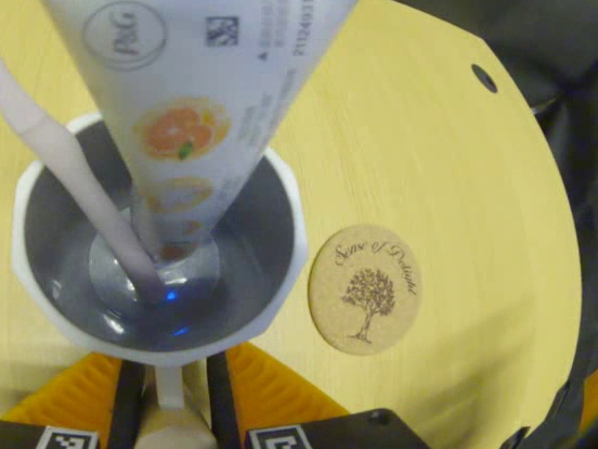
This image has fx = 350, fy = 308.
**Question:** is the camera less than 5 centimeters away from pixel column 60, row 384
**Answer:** no

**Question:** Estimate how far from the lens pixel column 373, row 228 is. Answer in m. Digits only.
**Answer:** 0.247

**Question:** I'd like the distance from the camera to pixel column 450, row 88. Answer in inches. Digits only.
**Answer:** 14.7

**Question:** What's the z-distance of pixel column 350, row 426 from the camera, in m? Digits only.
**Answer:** 0.080

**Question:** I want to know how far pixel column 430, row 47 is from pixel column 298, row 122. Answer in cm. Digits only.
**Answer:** 29.8

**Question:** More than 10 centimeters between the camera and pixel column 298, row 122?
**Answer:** yes

